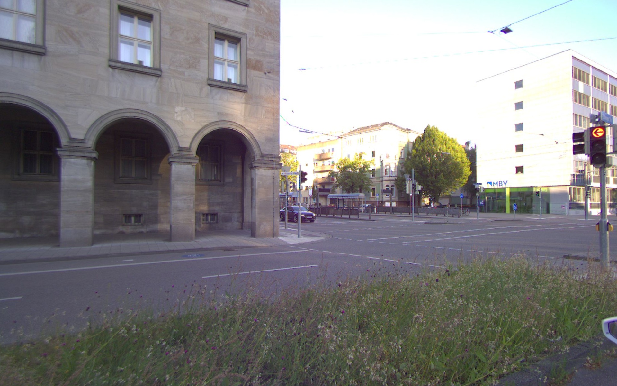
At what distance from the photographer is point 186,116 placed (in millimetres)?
13264

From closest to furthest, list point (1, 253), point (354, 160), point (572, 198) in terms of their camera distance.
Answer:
point (1, 253) < point (572, 198) < point (354, 160)

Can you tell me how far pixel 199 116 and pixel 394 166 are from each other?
176ft

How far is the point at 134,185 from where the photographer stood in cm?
1531

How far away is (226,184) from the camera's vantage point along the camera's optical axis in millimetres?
17540

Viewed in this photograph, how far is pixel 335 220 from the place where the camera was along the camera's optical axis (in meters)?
27.4

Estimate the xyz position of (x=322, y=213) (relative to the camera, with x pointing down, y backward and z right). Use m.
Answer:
(2.01, -36.00, 1.37)

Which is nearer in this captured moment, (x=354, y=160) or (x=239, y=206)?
(x=239, y=206)

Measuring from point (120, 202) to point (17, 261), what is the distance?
238 inches

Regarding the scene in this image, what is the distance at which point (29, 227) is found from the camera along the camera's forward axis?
13.3 meters

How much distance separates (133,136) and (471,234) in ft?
56.7

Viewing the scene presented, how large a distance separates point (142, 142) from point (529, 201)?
53838 millimetres

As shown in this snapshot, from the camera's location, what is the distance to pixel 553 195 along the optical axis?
153 ft

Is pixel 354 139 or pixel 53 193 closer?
pixel 53 193

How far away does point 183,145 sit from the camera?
43.3 ft

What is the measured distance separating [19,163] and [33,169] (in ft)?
1.57

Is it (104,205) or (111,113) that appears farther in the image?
(104,205)

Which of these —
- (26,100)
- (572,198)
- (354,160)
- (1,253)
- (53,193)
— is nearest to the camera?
(1,253)

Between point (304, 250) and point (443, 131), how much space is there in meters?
57.5

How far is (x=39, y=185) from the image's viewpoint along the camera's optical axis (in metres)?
13.5

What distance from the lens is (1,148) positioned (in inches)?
509

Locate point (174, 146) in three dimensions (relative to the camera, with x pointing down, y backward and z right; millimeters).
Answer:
(-1916, -12979, -5606)

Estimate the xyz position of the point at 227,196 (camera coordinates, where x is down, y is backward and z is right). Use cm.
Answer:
(5, -1759, -463)
